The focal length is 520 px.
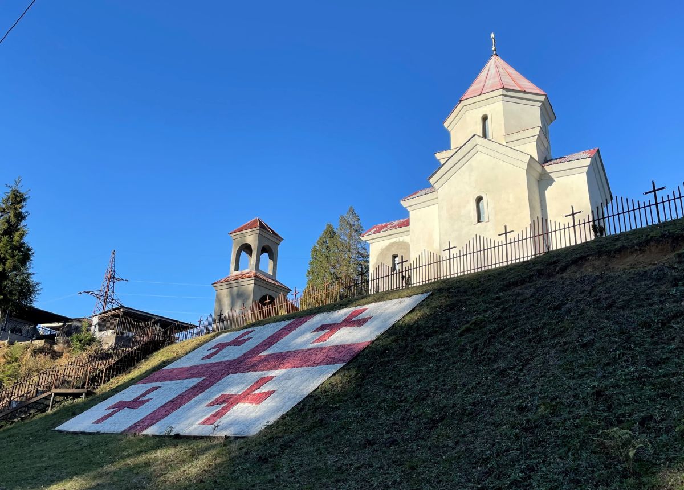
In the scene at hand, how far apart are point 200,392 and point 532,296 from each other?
9.74 metres

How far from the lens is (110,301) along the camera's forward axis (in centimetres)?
5744

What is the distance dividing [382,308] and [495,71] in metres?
18.0

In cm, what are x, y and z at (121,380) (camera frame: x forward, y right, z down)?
(2228, -936, 576)

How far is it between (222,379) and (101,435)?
3.59 meters

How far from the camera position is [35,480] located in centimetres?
1034

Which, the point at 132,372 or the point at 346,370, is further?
the point at 132,372

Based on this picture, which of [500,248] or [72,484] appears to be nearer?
[72,484]

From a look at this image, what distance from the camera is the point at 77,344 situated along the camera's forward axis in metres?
30.2

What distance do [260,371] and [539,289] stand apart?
8073 mm

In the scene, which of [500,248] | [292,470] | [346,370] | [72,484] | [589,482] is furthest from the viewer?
[500,248]

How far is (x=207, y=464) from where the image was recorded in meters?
9.25

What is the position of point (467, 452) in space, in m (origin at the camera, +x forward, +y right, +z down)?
(6.86, 1.64, 2.72)

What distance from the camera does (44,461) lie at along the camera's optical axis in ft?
41.0

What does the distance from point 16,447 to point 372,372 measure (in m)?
11.4

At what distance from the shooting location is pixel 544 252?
56.2 feet

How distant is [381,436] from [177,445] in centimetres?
510

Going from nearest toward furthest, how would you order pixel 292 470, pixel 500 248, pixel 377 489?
1. pixel 377 489
2. pixel 292 470
3. pixel 500 248

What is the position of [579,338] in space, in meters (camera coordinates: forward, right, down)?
(9.27, 4.20, 1.65)

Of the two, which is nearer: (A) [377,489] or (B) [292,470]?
(A) [377,489]

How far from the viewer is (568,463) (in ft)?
19.3

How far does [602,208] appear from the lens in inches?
651

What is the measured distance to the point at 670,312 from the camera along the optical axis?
8.94 meters
